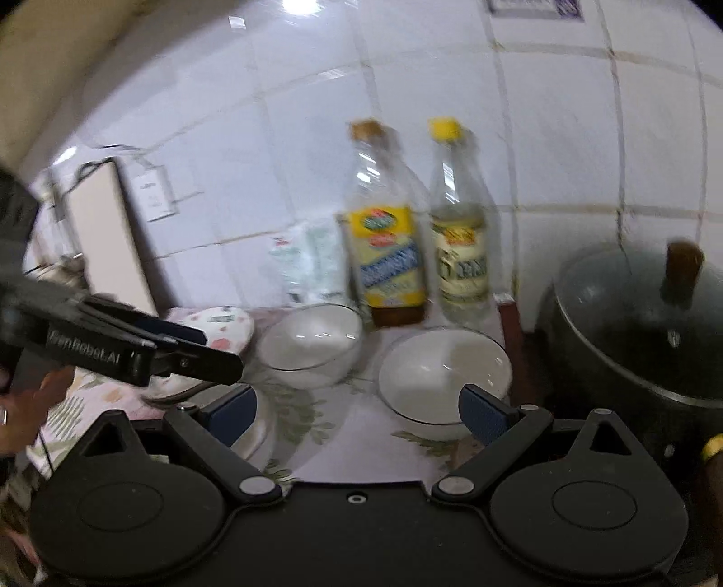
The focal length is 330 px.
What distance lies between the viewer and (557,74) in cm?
25.5

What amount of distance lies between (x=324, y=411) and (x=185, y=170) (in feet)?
1.442

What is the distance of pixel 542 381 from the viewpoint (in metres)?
0.305

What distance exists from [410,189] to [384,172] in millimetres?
41

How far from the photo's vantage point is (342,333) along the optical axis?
0.397 meters

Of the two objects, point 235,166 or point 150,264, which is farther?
point 150,264

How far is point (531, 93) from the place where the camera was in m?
0.282

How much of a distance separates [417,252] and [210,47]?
1.392 feet

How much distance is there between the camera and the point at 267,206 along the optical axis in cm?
47.1

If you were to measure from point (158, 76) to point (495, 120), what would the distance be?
20.19 inches

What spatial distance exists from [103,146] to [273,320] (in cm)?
52.1

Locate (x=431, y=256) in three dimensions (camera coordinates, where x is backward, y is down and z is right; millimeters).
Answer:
(-425, -76, 98)

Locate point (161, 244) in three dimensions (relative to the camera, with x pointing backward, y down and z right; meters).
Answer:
(-0.579, -0.140, -0.384)

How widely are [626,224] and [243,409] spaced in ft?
1.550

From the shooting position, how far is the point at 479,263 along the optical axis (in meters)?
0.369

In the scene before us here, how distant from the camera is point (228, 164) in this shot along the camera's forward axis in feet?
1.460

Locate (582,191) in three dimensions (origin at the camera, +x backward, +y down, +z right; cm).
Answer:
(-32.6, -15.3, 28.0)

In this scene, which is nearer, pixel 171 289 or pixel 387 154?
pixel 387 154

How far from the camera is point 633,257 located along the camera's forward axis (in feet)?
0.833

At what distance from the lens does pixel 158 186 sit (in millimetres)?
493

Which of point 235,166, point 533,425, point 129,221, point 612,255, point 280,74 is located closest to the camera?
point 533,425

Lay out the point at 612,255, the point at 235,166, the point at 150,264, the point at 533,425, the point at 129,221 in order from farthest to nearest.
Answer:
the point at 150,264 → the point at 129,221 → the point at 235,166 → the point at 612,255 → the point at 533,425
